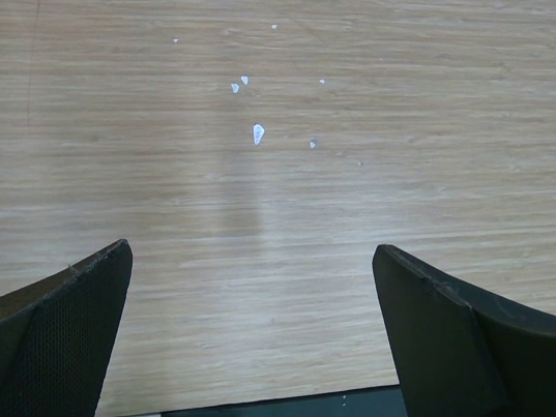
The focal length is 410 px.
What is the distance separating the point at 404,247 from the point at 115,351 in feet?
0.836

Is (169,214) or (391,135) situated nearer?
(169,214)

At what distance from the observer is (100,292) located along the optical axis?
118mm

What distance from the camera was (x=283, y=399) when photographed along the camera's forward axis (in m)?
0.345

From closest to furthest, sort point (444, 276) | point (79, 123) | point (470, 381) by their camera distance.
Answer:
point (470, 381)
point (444, 276)
point (79, 123)

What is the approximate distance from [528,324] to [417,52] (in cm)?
33.1

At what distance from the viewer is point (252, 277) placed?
1.098 ft

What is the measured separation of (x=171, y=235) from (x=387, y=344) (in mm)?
209

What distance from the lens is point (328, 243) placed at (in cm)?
34.7

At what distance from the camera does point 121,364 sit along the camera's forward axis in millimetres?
317

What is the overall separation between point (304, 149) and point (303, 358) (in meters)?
0.176

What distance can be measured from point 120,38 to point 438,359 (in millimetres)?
313

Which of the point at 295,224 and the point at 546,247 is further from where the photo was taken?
the point at 546,247

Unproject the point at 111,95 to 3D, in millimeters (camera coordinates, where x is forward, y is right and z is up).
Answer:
(309, -129, 87)

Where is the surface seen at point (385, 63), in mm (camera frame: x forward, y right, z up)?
(351, 93, 125)

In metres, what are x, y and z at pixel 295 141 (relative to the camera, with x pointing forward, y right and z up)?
(0.338, 0.014, 0.056)

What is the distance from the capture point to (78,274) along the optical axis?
4.21 inches

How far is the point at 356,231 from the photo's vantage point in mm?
351

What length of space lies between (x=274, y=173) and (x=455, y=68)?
189 millimetres

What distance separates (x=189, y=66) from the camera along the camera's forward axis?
1.048 ft

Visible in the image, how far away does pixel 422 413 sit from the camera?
109 millimetres

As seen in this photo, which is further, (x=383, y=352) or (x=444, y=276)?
(x=383, y=352)

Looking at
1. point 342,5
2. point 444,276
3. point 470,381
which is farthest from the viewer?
point 342,5
